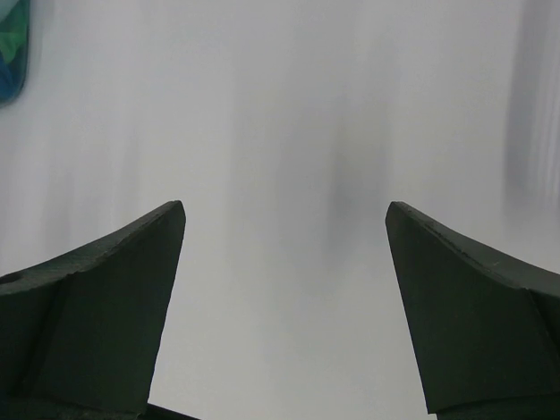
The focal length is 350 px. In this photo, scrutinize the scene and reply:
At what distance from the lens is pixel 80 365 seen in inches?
3.01

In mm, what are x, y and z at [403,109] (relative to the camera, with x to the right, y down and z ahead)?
(133, -109, 368)

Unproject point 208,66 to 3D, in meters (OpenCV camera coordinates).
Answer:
(-0.096, -0.195, 0.465)

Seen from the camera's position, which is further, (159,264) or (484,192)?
(484,192)

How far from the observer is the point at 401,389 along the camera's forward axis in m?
0.32

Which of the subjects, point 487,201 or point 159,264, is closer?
point 159,264

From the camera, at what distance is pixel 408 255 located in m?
0.13

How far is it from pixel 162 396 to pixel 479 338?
1.368 feet

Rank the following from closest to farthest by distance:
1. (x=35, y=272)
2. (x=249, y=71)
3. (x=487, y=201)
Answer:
(x=35, y=272) → (x=487, y=201) → (x=249, y=71)

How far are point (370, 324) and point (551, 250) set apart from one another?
6.85 inches

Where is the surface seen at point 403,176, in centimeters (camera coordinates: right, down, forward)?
(12.8, -3.6, 35.5)

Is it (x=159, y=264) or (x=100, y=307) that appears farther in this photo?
(x=159, y=264)

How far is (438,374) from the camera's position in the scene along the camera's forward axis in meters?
0.10

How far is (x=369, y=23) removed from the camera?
400mm

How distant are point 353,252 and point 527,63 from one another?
255mm

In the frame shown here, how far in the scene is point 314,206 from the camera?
381 millimetres

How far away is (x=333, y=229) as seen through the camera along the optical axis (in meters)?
0.37

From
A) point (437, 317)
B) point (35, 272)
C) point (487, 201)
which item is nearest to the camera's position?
point (35, 272)

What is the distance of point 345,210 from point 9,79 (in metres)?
0.50

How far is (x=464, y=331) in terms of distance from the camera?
0.09 meters

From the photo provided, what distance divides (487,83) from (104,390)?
405mm

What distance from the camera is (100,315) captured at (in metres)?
0.08

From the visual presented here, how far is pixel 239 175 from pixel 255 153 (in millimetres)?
33
